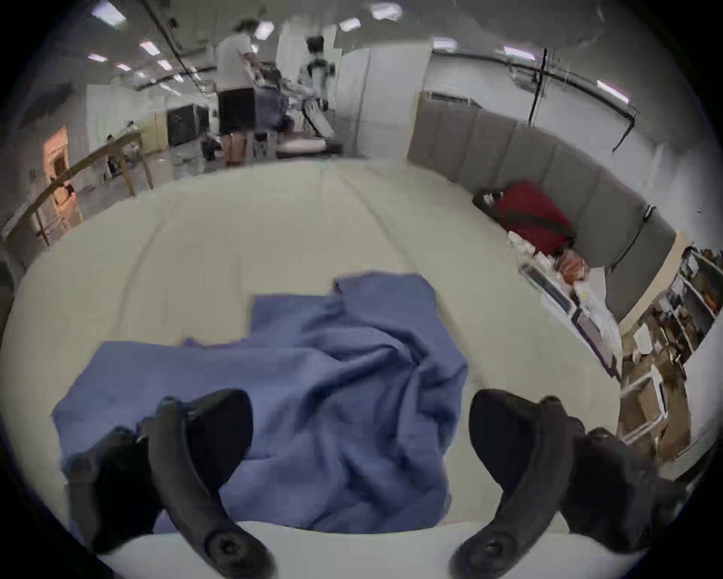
[request] Is pixel 314,294 more than 10 centimeters from where the picture was taken?
[reply] Yes
[request] For this image, is the camera closer to pixel 412,187 or not, when compared with pixel 421,148?
[reply] Yes
[request] Looking at this photo, what's the depth of pixel 229,220 (cm)? Number only.
[reply] 33.2
